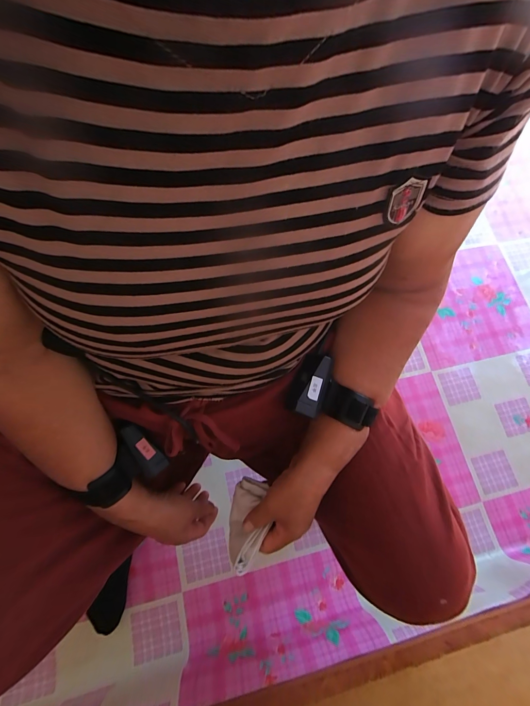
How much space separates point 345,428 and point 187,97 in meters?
0.29

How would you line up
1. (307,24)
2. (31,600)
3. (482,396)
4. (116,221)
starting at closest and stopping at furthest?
(307,24)
(116,221)
(31,600)
(482,396)

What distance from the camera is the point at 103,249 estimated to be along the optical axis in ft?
0.55

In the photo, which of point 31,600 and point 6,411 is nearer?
point 6,411

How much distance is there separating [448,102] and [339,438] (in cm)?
27.4

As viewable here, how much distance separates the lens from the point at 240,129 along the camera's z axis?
0.14 metres

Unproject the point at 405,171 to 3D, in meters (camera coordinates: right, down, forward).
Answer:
(0.079, -0.103, 0.180)

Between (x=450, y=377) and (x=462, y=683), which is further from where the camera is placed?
(x=450, y=377)

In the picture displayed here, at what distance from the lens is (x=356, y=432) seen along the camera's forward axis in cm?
33.3

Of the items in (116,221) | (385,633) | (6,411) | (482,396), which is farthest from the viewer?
(482,396)

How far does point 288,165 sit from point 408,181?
7.4 centimetres

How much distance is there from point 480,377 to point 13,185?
996 mm

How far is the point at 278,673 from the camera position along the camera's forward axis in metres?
0.52

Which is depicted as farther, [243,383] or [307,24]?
[243,383]

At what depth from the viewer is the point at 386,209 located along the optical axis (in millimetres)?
195

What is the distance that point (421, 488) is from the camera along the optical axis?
339 millimetres

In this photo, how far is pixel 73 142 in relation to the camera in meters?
0.13

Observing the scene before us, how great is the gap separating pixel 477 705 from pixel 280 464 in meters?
0.39

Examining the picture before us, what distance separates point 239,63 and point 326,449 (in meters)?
0.31

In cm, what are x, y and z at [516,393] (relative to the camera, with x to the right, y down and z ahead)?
(67.0, 10.8, 84.9)

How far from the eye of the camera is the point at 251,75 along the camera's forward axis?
0.423 feet

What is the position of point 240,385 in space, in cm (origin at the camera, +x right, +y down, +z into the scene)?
(-2.4, 3.2, 31.7)

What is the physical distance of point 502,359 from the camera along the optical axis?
2.896ft
